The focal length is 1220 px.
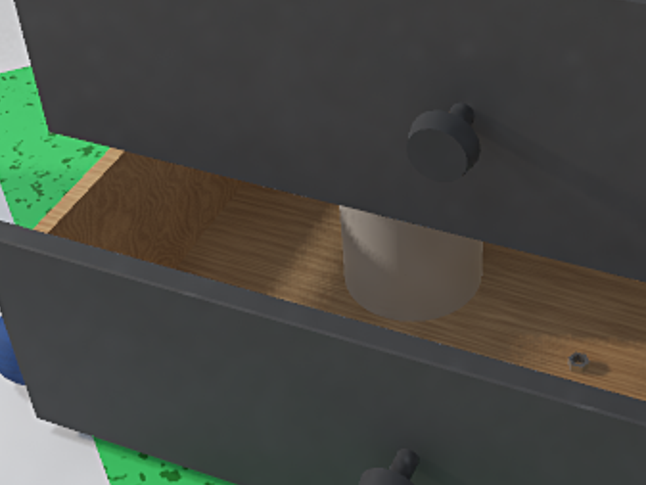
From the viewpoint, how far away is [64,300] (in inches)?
21.54

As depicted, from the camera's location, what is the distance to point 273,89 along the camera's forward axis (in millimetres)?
498

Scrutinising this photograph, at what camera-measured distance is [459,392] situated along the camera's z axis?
47.1 cm

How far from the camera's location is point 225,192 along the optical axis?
73.6 centimetres

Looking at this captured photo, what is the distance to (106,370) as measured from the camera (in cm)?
57.0

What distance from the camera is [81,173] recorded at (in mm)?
791

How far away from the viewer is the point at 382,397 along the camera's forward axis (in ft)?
1.622

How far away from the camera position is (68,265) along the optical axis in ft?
1.736

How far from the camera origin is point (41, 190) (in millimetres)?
780
